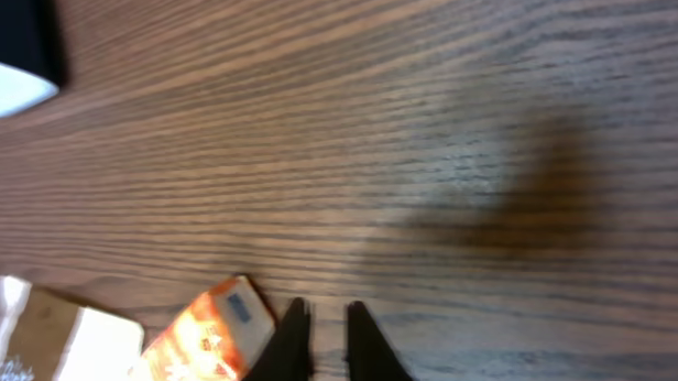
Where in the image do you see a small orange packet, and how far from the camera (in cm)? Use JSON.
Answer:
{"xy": [204, 337], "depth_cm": 13.0}

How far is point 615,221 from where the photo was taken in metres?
0.10

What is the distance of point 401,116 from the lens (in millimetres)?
118

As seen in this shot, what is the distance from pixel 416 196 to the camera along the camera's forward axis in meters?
0.12

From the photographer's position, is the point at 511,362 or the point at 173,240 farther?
the point at 173,240

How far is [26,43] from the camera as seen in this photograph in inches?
6.91

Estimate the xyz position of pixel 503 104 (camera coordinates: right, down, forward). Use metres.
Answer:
(0.049, -0.026, 0.105)

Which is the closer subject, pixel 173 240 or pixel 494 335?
pixel 494 335

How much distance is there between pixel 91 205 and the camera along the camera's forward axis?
200 mm

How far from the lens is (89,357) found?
192 mm

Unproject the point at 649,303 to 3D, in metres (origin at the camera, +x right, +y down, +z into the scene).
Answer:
(0.083, 0.030, 0.095)

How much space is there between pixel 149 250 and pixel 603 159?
19.4 cm

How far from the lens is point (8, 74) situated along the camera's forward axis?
0.555 feet

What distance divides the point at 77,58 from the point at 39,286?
15.2 centimetres

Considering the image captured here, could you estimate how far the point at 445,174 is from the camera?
11.4cm

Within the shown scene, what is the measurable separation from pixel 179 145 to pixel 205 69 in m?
0.04

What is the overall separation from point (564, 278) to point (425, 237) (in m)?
0.04

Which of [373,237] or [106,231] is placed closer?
[373,237]
